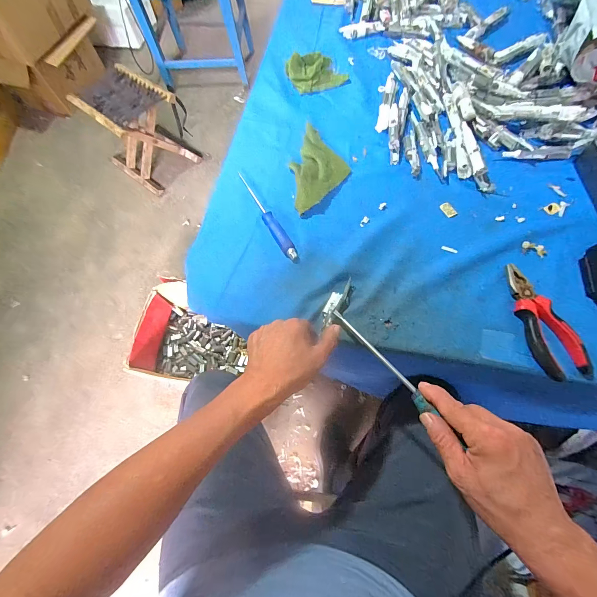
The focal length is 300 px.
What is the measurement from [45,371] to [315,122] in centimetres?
118.1

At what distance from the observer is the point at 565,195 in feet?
1.541

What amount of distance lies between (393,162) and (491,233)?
19.6 cm

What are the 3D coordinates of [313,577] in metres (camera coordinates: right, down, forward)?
(0.017, 0.315, 0.340)

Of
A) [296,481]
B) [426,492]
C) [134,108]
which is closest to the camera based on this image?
[426,492]

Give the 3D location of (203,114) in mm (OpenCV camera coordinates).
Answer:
(-487, -942, 1546)

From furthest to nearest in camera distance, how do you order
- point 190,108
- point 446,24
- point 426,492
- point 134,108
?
point 190,108, point 134,108, point 446,24, point 426,492

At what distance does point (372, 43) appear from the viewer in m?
0.648

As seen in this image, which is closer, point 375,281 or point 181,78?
point 375,281

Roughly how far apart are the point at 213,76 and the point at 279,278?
1.645 meters

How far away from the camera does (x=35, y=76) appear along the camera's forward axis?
136.9 cm

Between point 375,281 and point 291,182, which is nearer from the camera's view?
point 375,281

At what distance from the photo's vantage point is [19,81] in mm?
1375

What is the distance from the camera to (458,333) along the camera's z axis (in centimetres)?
40.4

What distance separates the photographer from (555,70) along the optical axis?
56.5cm

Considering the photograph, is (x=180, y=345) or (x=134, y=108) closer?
(x=180, y=345)

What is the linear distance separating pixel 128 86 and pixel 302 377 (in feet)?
4.552

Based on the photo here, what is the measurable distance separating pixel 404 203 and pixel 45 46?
1787mm

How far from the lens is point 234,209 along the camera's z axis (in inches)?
19.30

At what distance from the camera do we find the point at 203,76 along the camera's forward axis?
157.4 centimetres

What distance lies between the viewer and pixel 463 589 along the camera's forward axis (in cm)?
35.9

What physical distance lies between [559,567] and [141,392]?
1.103 metres

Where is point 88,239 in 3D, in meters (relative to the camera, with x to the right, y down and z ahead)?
(-0.861, -0.241, 1.235)
